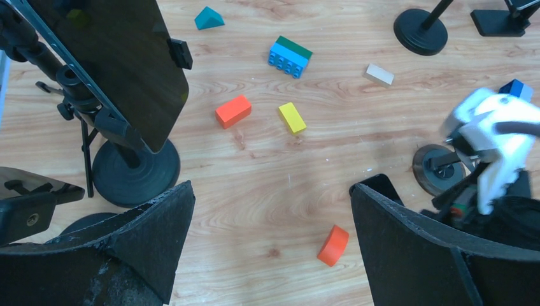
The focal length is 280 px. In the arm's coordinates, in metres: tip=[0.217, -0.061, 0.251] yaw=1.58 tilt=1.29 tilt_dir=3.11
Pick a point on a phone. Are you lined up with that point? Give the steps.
Phone: pixel (107, 36)
Spot straight below the gripper: (249, 236)
Offset right in the image ≈ -0.090 m
Offset up in the image ≈ 0.070 m
Image right, in the arm's axes = (cos(yaw), sin(yaw)) = (cos(1.58), sin(1.58)) = (-0.009, 1.000)
Image up, in the arm's axes = (-sin(yaw), cos(yaw)) = (-1.000, -0.009)
Move = offset right · image right + offset up · image up = -0.090 · (-0.009, 1.000) + 0.070 · (-1.000, -0.009) = (-0.069, -0.091) m
Goal = tip + move = (0.217, -0.061) + (-0.069, -0.091) = (0.148, -0.152) m
Length of the move = √((-0.069)² + (-0.091)²) = 0.114 m
Lined up (within 0.02 m)? 0.114 ≥ 0.02, so no
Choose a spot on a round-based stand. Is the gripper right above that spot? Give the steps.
Round-based stand: pixel (128, 186)
Spot straight below the gripper: (249, 236)
Offset right in the image ≈ -0.160 m
Offset up in the image ≈ 0.056 m
Image right, in the arm's axes = (cos(yaw), sin(yaw)) = (cos(1.58), sin(1.58)) = (-0.009, 1.000)
Image up, in the arm's axes = (-sin(yaw), cos(yaw)) = (-1.000, -0.009)
Move = offset right · image right + offset up · image up = -0.160 · (-0.009, 1.000) + 0.056 · (-1.000, -0.009) = (-0.055, -0.161) m
Goal = tip + move = (0.217, -0.061) + (-0.055, -0.161) = (0.162, -0.222) m
Length of the move = √((-0.055)² + (-0.161)²) = 0.170 m
Lined up (within 0.02 m)? 0.170 ≥ 0.02, so no
